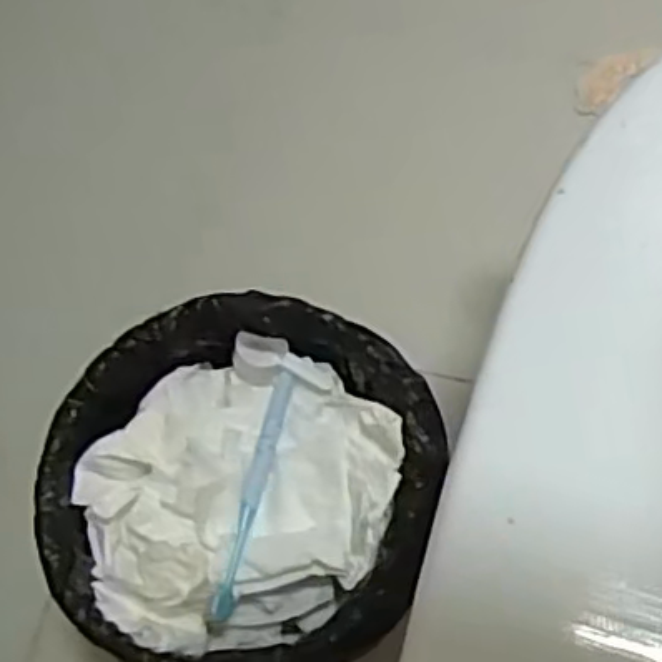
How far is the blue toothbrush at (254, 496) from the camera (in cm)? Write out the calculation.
Opposite edges: (285, 370), (216, 625)
Actual size across the line of sight ≈ 17.7 cm
Size in pixels = √((285 - 216)² + (625 - 370)²) = 264 px
Focal length ≈ 940 px
Distance = focal length × actual size / size in pixels = 940 × 17.7 / 264 = 63.0 cm
